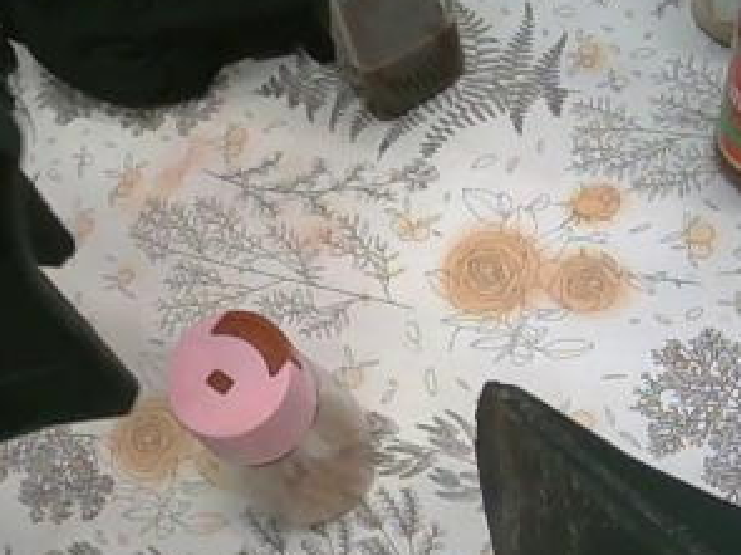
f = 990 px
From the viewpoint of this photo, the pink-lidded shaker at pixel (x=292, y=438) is 34.5 cm away.
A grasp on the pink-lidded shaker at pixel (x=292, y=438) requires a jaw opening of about 5.1 cm.
